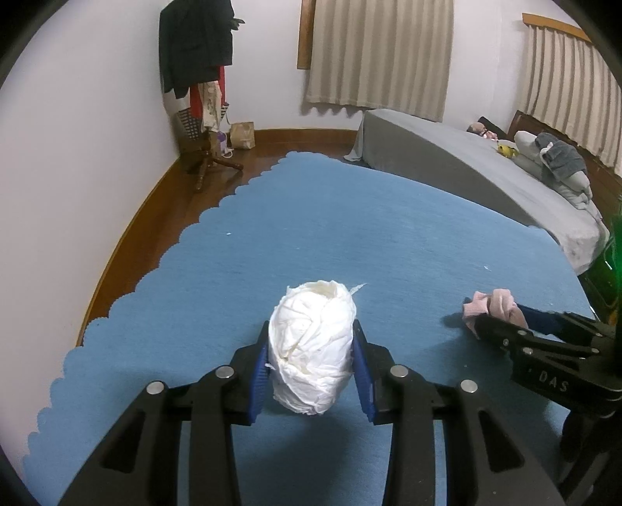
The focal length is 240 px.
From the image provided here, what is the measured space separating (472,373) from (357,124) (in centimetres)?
250.1

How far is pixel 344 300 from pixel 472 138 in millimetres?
2234

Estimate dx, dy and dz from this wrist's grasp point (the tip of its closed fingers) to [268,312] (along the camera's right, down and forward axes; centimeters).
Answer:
(-3.0, -0.1, 3.7)

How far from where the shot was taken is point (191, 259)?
0.203m

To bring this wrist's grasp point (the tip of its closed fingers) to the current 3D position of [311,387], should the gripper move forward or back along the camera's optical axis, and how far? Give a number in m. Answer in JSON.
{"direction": "back", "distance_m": 0.041}

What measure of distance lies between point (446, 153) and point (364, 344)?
3.965 ft

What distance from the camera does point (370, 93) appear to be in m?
1.831

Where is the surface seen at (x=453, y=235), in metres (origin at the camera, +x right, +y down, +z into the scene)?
(0.177, -0.037, 0.255)

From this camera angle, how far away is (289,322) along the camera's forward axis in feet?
0.329

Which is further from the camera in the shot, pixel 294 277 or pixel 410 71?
pixel 410 71

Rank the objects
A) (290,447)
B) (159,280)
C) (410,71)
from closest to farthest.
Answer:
(290,447)
(159,280)
(410,71)

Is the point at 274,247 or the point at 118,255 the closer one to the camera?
the point at 274,247

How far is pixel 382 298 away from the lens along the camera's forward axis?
182 millimetres

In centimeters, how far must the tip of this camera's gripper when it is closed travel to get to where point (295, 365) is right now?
3.9

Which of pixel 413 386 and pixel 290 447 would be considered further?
pixel 290 447

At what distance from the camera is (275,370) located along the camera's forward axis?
0.094m

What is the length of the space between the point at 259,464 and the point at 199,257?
178mm

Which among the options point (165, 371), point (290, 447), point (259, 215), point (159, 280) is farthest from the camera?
point (259, 215)

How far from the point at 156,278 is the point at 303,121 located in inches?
90.97

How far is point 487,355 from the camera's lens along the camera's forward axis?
0.141 meters

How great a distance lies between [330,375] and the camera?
93 millimetres

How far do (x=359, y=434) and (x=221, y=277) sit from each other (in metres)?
0.156

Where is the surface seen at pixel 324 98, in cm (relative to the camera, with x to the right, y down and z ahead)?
(12.8, -155.0, 181.4)

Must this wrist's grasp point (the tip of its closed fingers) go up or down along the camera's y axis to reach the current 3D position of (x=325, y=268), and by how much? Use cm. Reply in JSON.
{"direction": "up", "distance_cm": 3.2}

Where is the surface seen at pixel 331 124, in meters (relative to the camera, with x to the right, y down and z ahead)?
(0.210, -1.401, 2.065)

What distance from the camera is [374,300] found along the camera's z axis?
7.11 inches

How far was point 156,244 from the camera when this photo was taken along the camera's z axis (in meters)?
0.976
